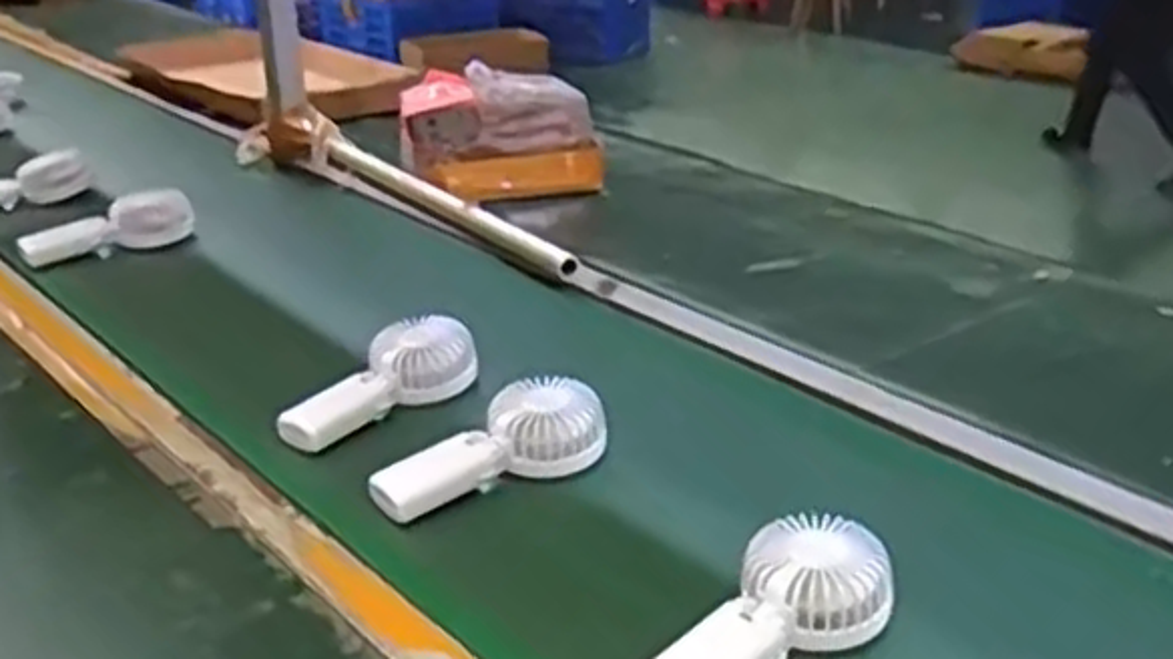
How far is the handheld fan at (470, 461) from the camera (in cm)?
89.7
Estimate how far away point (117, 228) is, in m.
1.354
